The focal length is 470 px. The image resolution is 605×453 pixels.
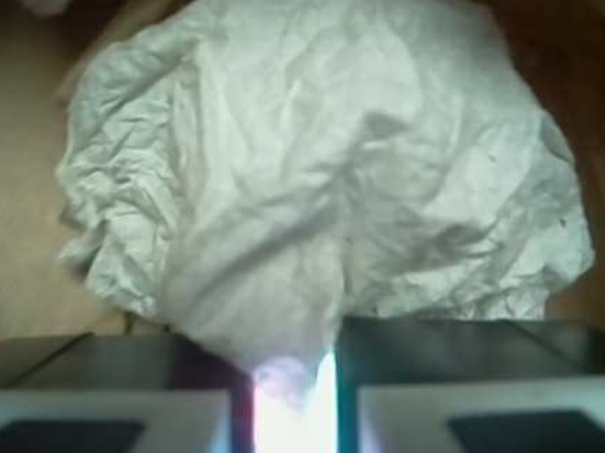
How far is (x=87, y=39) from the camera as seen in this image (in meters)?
0.08

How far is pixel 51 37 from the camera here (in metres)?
0.07

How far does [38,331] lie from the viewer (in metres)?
0.07

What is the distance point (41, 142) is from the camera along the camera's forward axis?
71 millimetres

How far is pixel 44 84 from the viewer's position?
73 millimetres

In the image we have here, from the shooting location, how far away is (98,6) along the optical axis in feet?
0.25

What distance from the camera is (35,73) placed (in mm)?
73
